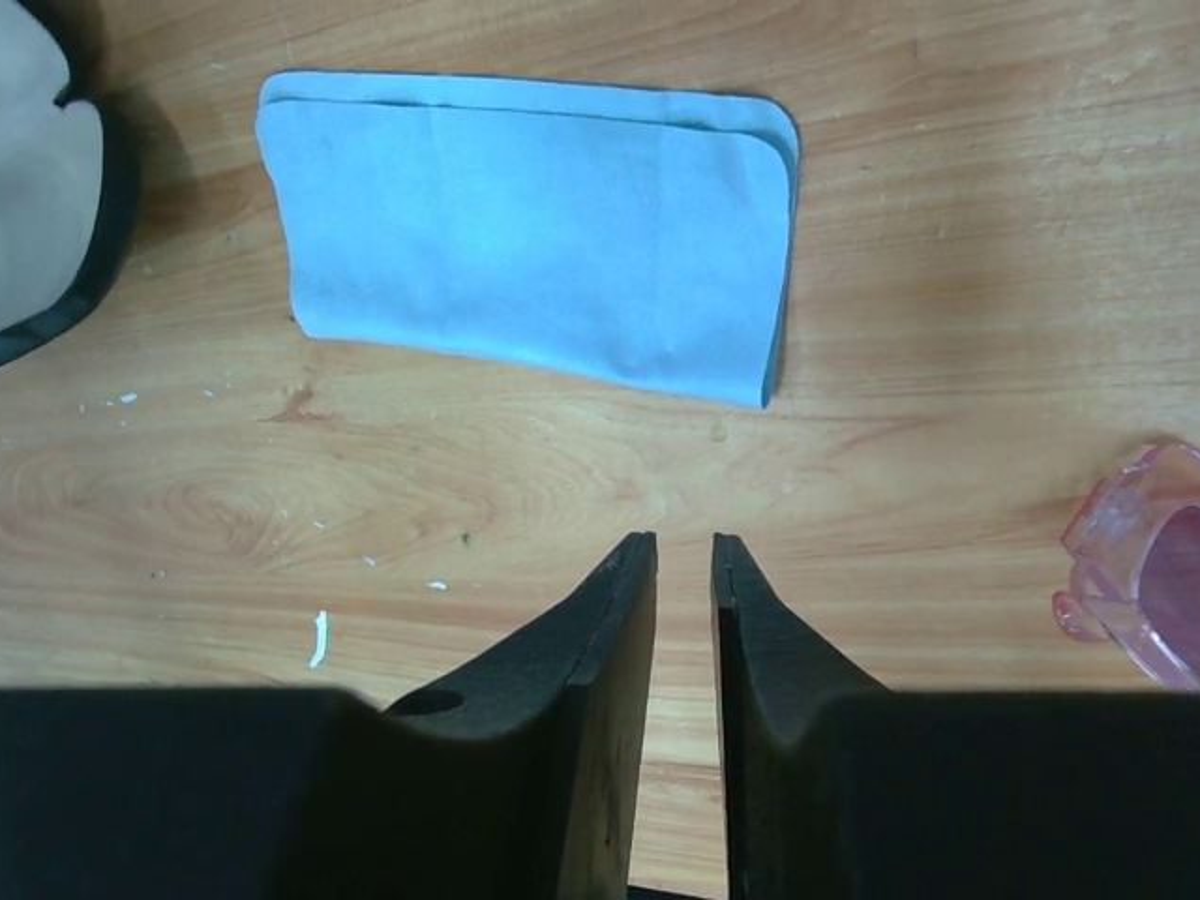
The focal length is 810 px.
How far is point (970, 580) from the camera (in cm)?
20.1
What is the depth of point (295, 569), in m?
0.285
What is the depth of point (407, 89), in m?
0.190
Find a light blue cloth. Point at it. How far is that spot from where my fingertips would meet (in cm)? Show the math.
Where the fingertips would meet: at (681, 551), depth ≈ 14.9 cm
Light blue cloth: at (542, 224), depth ≈ 19.3 cm
Forward = object depth − fingertip depth = 19.3 − 14.9 = 4.4 cm
Right of the fingertips ≈ -3.5 cm
Down from the fingertips ≈ -7.3 cm
Straight-line distance = √(forward² + right² + down²) = √(4.4² + (-3.5)² + (-7.3)²) = 9.2 cm
